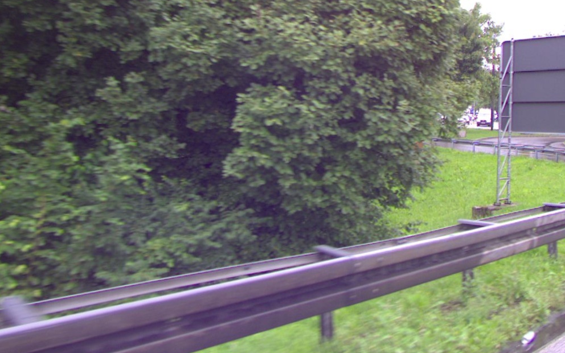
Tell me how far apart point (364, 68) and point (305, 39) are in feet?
3.04

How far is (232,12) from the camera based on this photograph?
25.6ft

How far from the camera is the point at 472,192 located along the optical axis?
2166 cm

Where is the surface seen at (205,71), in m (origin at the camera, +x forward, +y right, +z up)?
(7.13, -0.98, 1.29)

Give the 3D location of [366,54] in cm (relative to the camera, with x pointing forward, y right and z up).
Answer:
(684, 103, 144)

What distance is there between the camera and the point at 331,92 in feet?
23.5

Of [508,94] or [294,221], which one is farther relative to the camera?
[508,94]

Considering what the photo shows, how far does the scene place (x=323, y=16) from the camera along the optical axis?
7067 millimetres

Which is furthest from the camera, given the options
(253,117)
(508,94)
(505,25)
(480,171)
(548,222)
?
(505,25)

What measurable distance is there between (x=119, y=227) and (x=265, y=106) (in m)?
2.29

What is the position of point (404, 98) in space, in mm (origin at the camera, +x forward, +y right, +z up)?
(7639, 1654, 1023)

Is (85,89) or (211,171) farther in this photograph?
(211,171)

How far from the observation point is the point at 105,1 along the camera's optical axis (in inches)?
320

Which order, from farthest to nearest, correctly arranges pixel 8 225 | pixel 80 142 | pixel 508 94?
pixel 508 94 → pixel 80 142 → pixel 8 225

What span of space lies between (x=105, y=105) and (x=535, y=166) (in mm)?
20940

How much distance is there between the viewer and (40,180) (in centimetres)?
635

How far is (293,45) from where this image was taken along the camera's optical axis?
6578 mm

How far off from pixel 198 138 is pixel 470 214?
9.93 m

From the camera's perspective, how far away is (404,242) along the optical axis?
1570cm

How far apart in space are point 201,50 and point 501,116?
30.8 feet

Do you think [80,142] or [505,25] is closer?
[80,142]

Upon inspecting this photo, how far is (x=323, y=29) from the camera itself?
7.03 metres

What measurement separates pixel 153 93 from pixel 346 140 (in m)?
2.91
